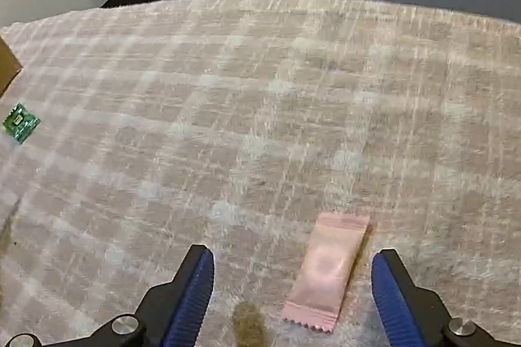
(1) If a scanner moves across this frame right to left, which of the green packet at pixel (x=19, y=124) or the pink candy packet at pixel (x=314, y=300) gets scanned earlier?
Solution: The pink candy packet
(2) If the image were displayed upside down on a monitor, which of the pink candy packet at pixel (x=314, y=300) or the green packet at pixel (x=19, y=124) would a viewer see further up the screen?
Solution: The pink candy packet
(3) If the image were flipped so that left becomes right, which side of the pink candy packet at pixel (x=314, y=300) would the green packet at pixel (x=19, y=124) be on, left or right?
Solution: Right
(4) Rebuilding this photo as paper cutout layers, should the green packet at pixel (x=19, y=124) be placed behind the pink candy packet at pixel (x=314, y=300)?
Solution: Yes
(5) Adding atmospheric haze in post, where far objects fade toward gray, which of the pink candy packet at pixel (x=314, y=300) or the green packet at pixel (x=19, y=124) would fade more toward gray?
Solution: The green packet
